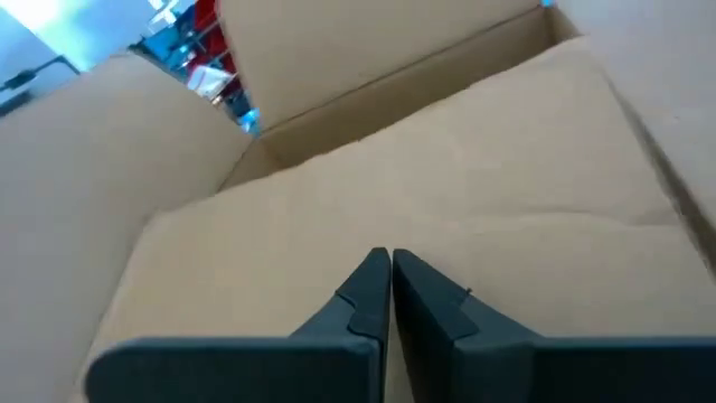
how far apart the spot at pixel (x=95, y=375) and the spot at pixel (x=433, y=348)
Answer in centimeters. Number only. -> 5.2
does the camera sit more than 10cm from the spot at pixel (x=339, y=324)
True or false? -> False.
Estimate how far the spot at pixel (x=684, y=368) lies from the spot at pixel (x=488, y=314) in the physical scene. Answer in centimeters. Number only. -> 3.3
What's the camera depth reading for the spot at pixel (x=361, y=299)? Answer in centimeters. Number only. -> 7.1
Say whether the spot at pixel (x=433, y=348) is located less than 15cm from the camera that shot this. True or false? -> True.
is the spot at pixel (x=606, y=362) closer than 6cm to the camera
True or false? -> True.
